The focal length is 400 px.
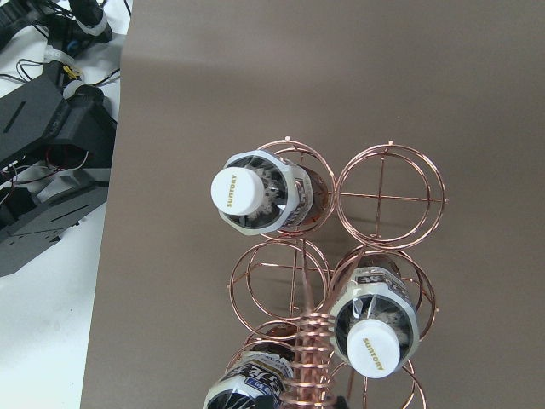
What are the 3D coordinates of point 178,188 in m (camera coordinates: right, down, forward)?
(-0.121, -0.023, 0.507)

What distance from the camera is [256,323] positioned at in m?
0.502

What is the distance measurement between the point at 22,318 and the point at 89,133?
1.112 feet

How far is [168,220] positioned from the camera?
509mm

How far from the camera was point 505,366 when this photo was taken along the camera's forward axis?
0.479m

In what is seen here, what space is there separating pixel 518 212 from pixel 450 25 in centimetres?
23.7

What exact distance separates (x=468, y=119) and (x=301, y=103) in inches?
7.93

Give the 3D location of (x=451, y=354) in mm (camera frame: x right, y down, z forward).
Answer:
(219, 180, 484)

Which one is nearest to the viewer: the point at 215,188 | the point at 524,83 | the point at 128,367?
the point at 215,188

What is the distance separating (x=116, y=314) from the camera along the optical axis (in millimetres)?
517

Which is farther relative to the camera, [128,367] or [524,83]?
[128,367]

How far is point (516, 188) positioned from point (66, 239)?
0.639 m

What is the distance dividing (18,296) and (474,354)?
2.206 ft

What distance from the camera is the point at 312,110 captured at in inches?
19.28

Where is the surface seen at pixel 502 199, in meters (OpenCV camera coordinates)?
(0.275, -0.008, 0.473)

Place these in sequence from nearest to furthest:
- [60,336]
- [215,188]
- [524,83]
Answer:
[215,188], [524,83], [60,336]

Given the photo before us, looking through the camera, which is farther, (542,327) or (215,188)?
(542,327)

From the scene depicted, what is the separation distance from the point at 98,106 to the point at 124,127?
73 millimetres

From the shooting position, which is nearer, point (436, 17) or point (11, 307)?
point (436, 17)

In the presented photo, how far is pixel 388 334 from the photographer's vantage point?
0.834 feet

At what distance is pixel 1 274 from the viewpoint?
1.973ft

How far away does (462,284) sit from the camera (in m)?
0.480

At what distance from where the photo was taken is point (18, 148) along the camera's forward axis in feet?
1.554
